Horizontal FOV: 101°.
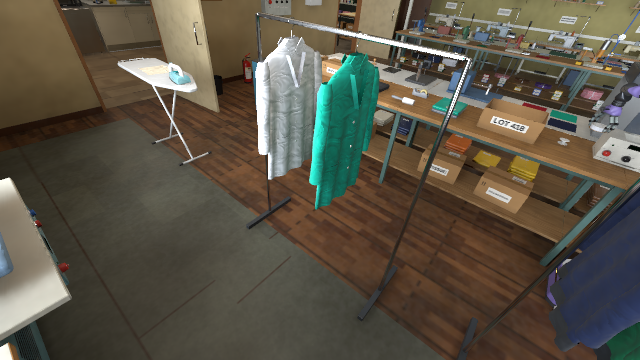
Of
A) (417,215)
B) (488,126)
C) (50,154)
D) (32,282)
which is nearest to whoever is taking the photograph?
(32,282)

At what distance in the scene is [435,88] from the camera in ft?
9.23

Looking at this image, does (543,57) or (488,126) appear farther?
(543,57)

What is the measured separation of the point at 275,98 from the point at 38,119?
3678 mm

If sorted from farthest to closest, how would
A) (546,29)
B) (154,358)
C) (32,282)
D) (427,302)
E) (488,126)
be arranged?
(546,29) > (488,126) > (427,302) > (154,358) > (32,282)

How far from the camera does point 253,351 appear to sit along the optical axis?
1.52 meters

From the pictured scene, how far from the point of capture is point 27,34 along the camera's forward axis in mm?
2864

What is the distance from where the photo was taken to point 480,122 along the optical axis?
208.8cm

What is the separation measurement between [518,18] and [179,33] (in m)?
8.12

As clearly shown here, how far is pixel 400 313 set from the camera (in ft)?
5.74

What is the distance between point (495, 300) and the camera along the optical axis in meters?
1.87

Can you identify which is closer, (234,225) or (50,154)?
(234,225)

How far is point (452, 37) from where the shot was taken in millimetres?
5663

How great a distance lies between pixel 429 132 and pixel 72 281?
3.66m

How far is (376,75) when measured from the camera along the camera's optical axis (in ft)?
4.43

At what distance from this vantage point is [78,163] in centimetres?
275.4

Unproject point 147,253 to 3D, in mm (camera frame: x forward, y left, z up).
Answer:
(1972, 1290, -549)

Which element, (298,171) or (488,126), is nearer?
(488,126)

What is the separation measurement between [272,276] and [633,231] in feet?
5.86

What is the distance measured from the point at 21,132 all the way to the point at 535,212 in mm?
5546

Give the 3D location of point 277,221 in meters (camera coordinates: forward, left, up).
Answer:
(2.315, 0.373, -0.364)

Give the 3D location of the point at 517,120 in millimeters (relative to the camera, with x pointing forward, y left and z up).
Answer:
(1928, -1444, 435)

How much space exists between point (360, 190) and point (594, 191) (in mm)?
2089
